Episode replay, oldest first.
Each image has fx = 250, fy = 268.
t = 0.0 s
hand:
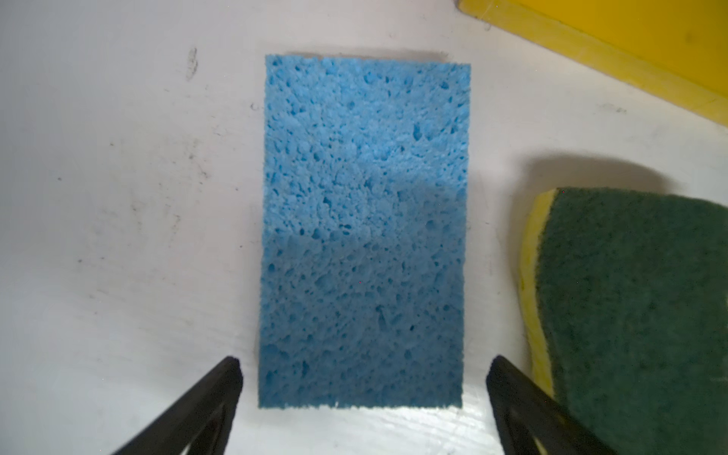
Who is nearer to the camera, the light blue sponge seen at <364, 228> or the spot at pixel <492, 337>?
light blue sponge seen at <364, 228>
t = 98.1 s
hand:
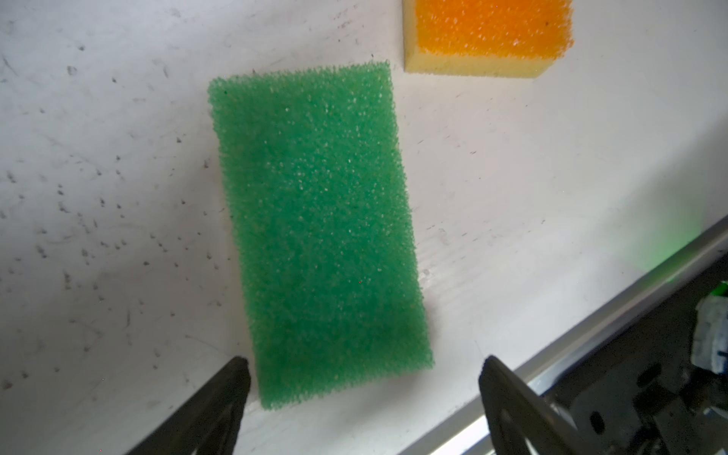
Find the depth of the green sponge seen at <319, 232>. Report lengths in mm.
94
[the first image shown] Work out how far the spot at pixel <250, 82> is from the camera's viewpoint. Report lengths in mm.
106
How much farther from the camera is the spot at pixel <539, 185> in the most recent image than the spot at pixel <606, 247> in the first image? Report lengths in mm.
36
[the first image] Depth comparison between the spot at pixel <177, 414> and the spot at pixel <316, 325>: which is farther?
spot at pixel <316, 325>
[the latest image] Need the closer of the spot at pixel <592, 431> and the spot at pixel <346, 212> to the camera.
spot at pixel <346, 212>
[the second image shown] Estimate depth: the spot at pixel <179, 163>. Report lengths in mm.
107
